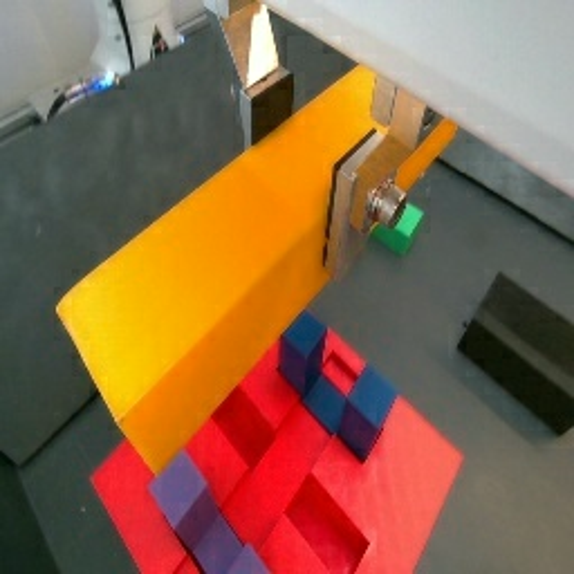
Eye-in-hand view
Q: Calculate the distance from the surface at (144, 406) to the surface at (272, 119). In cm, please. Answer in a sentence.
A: distance from the surface at (144, 406) to the surface at (272, 119) is roughly 10.2 centimeters
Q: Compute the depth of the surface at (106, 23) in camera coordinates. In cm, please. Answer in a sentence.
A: Relative to the camera, the surface at (106, 23) sits at a depth of 50.4 centimeters.
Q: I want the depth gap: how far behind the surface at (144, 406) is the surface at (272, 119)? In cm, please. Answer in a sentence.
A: The offset in depth of the surface at (272, 119) relative to the surface at (144, 406) is 5.3 centimeters.
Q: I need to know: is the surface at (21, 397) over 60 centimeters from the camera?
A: no
